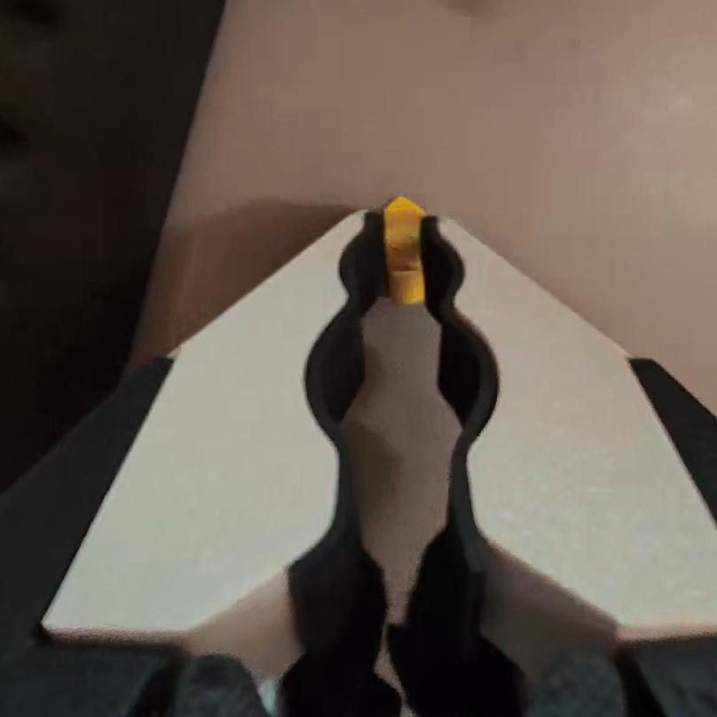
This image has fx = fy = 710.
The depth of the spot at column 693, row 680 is 6 cm.
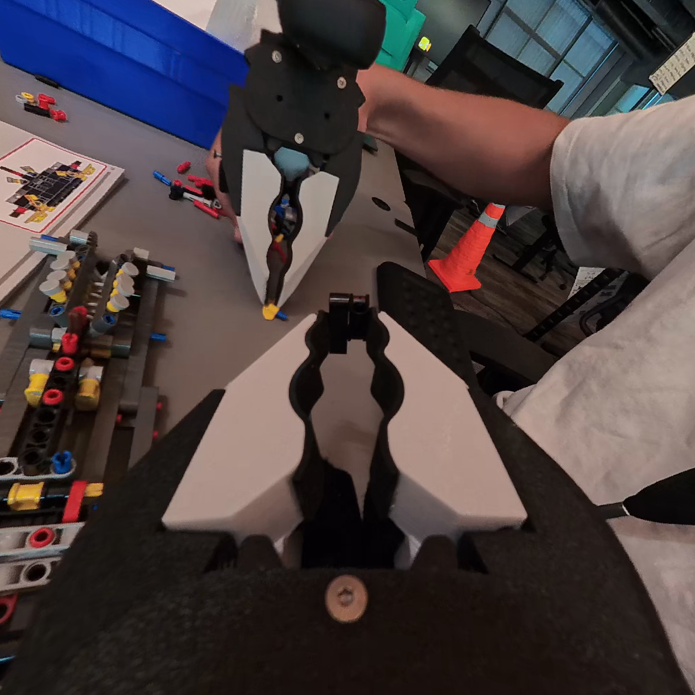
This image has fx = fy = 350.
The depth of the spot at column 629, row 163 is 31 cm.
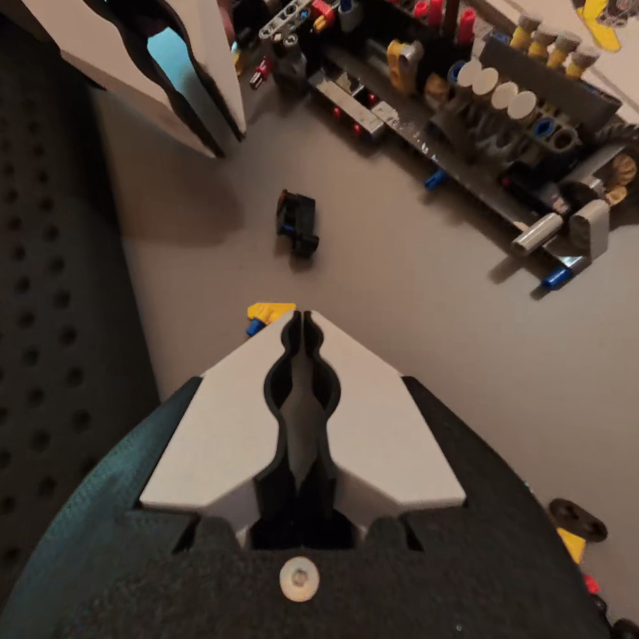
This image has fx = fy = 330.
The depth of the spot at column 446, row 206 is 16 cm.
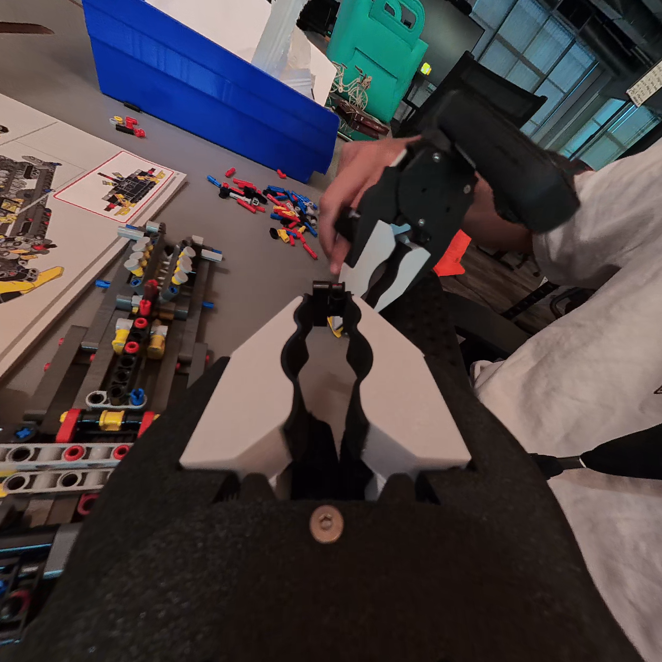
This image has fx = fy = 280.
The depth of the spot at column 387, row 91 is 106 cm.
